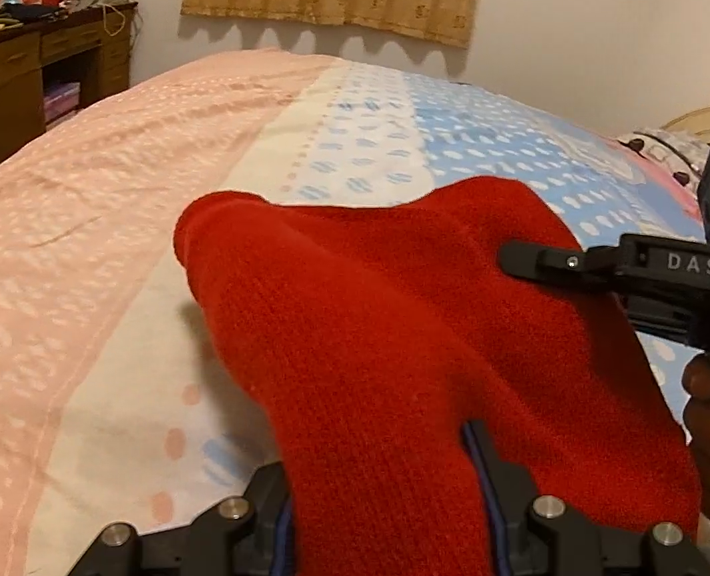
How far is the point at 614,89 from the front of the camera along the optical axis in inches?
71.23

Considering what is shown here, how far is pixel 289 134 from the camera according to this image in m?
0.507

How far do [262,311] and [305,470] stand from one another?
0.165 feet

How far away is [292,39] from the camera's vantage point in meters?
1.826

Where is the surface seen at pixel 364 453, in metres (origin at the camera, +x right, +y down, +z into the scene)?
(0.002, 0.037, 0.086)

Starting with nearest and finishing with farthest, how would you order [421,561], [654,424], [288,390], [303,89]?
1. [421,561]
2. [288,390]
3. [654,424]
4. [303,89]

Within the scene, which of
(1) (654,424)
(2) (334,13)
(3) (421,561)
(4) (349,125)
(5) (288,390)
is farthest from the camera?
(2) (334,13)

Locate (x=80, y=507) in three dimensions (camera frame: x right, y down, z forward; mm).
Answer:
(-125, 92, 131)

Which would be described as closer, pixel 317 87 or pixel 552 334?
pixel 552 334

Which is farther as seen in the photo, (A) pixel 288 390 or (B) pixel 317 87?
(B) pixel 317 87

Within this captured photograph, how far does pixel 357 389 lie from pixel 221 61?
1.108 metres

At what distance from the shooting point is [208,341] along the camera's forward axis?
222 millimetres

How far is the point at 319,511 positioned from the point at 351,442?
0.69 inches

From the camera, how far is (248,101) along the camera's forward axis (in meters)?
0.574

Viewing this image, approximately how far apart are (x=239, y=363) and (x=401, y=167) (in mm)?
406

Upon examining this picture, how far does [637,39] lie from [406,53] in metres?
1.344

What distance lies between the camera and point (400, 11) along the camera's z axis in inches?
66.12

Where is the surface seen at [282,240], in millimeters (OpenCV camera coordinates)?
(-26, -17, 143)

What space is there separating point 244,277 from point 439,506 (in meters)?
0.092

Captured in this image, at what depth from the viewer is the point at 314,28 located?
179.3cm

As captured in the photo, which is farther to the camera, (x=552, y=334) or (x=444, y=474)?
(x=552, y=334)

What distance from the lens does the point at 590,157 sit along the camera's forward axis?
2.724 ft

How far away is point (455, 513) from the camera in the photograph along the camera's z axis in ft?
0.247
